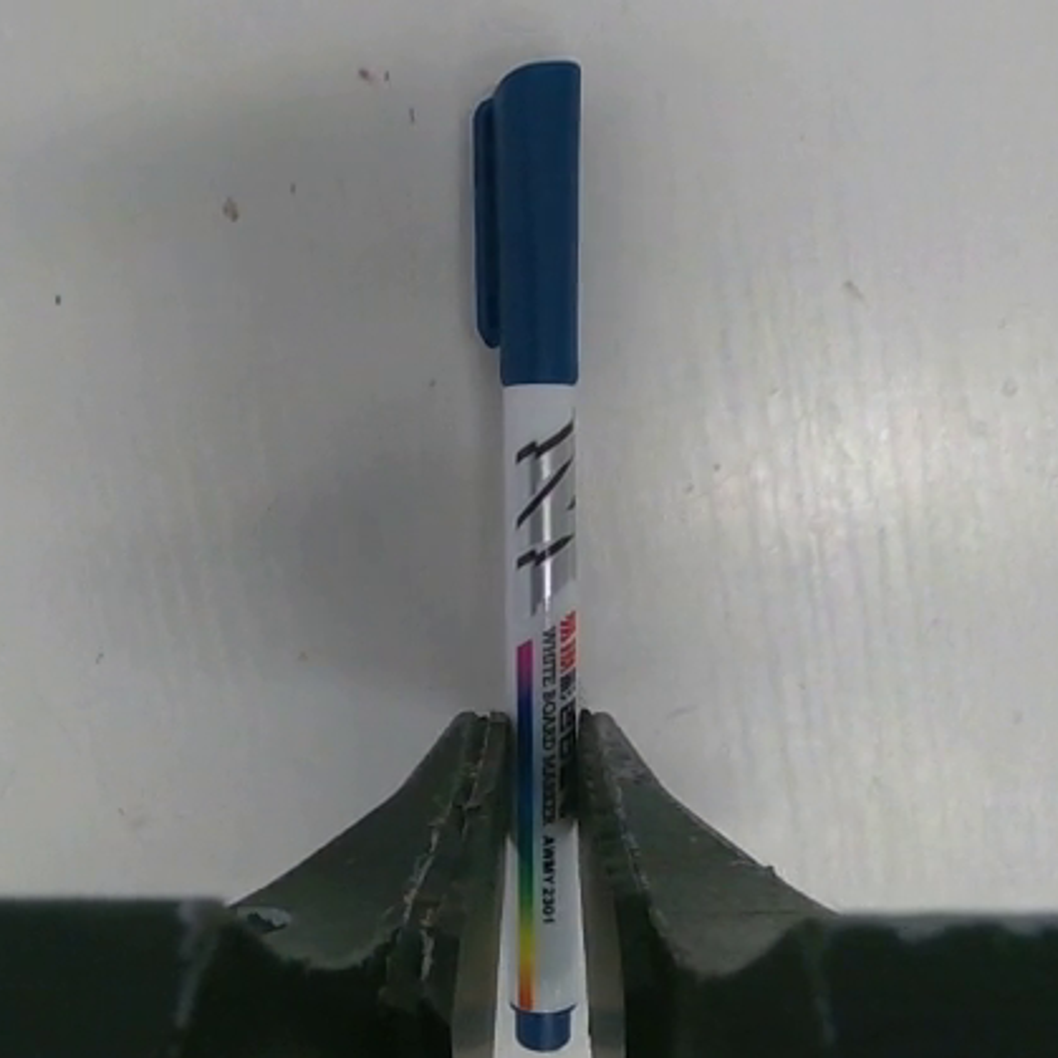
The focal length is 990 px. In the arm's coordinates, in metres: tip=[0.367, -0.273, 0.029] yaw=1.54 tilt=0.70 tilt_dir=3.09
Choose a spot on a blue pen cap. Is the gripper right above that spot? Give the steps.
Blue pen cap: at (526, 127)
Going straight down, the gripper lands at: (542, 736)
Offset right in the image: about -0.002 m
Offset up in the image: about 0.085 m
Image right, in the arm's axes = (cos(yaw), sin(yaw)) = (cos(1.54), sin(1.54)) = (0.031, 1.000)
Image up, in the arm's axes = (-sin(yaw), cos(yaw)) = (-1.000, 0.031)
Move = offset right * image right + offset up * image up = -0.002 * (0.031, 1.000) + 0.085 * (-1.000, 0.031) = (-0.085, 0.001) m
Target = tip + move = (0.367, -0.273) + (-0.085, 0.001) = (0.282, -0.272) m
Length of the move = sqrt((-0.085)^2 + 0.001^2) = 0.085 m
Lined up (within 0.02 m)? 0.085 >= 0.02, so no
